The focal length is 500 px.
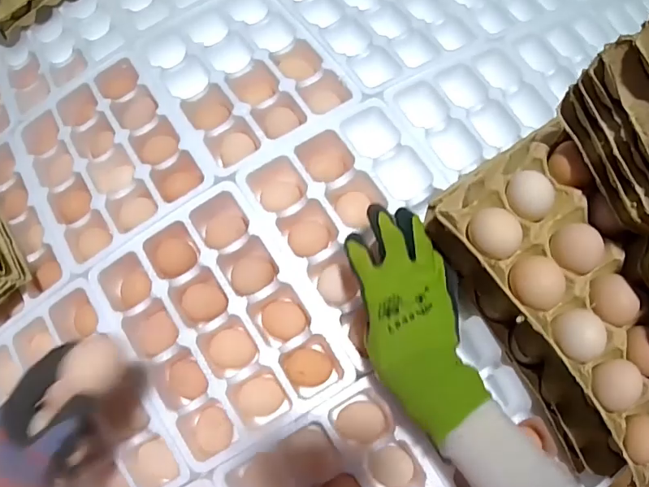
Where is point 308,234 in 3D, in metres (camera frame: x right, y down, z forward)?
(-0.016, -0.009, 0.522)

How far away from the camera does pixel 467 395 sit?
36.5 cm

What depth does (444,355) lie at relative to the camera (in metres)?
0.377

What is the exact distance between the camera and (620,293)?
327mm

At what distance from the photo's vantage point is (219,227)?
0.507m

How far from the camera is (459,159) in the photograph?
1.689 ft

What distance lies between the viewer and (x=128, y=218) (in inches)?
20.53

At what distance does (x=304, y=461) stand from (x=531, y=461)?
228mm

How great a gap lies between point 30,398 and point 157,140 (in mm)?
334

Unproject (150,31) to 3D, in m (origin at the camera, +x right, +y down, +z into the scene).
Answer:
(-0.214, -0.283, 0.577)

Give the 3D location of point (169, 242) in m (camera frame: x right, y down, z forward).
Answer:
(-0.161, -0.004, 0.505)

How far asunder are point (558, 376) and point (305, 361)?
0.242m

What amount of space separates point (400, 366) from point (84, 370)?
0.771 feet

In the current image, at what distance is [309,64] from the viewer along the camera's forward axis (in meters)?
0.567

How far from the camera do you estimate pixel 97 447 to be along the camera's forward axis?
0.433m

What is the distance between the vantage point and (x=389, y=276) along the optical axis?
0.394 metres
